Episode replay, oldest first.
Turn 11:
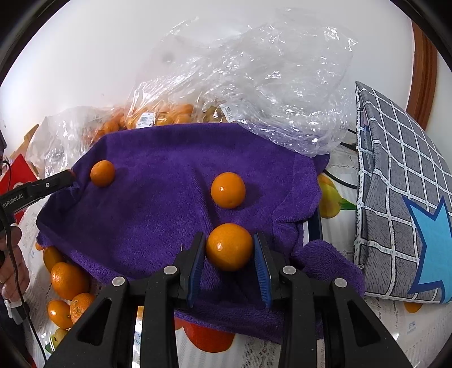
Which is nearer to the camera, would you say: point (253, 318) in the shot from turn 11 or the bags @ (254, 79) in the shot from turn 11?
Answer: Of point (253, 318) in the shot from turn 11 and the bags @ (254, 79) in the shot from turn 11, nearest the camera position is point (253, 318) in the shot from turn 11.
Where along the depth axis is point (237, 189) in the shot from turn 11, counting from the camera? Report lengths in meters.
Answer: Along the camera's viewing axis, point (237, 189) in the shot from turn 11 is 0.149 m out.
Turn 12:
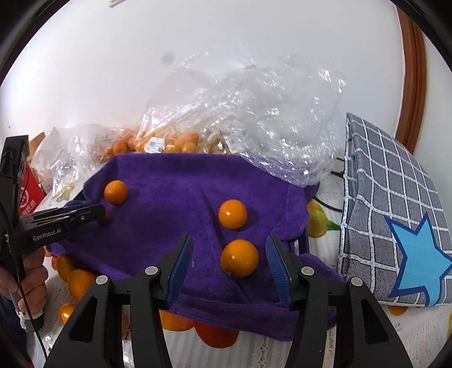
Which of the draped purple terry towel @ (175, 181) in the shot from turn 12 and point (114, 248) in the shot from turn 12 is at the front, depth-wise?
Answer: Depth-wise, of the draped purple terry towel @ (175, 181) in the shot from turn 12 and point (114, 248) in the shot from turn 12, the nearer is point (114, 248) in the shot from turn 12.
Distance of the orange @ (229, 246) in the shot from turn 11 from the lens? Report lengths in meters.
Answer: The orange @ (229, 246) in the shot from turn 11 has a depth from the camera of 0.100 m.
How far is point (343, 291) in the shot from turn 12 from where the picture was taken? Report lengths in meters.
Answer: The camera's distance to point (343, 291) in the shot from turn 12 comes out to 0.060 m.
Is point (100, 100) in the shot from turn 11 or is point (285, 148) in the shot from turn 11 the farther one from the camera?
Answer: In terms of distance to the camera, between point (100, 100) in the shot from turn 11 and point (285, 148) in the shot from turn 11 the larger belongs to point (100, 100) in the shot from turn 11.
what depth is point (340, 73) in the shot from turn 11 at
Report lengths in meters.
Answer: Point (340, 73) in the shot from turn 11 sits 0.130 m from the camera.
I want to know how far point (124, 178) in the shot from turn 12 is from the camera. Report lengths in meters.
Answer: Looking through the camera, point (124, 178) in the shot from turn 12 is about 0.281 m away.
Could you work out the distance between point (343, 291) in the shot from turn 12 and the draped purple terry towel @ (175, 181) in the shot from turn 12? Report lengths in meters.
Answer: Going straight from point (343, 291) in the shot from turn 12 to the draped purple terry towel @ (175, 181) in the shot from turn 12 covers 0.260 m.
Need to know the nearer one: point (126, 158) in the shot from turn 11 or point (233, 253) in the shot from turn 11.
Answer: The nearer to the camera, of point (126, 158) in the shot from turn 11 and point (233, 253) in the shot from turn 11, is point (233, 253) in the shot from turn 11.
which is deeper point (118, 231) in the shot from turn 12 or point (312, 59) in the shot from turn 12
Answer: Of the pair point (118, 231) in the shot from turn 12 and point (312, 59) in the shot from turn 12, the one farther out is point (312, 59) in the shot from turn 12.
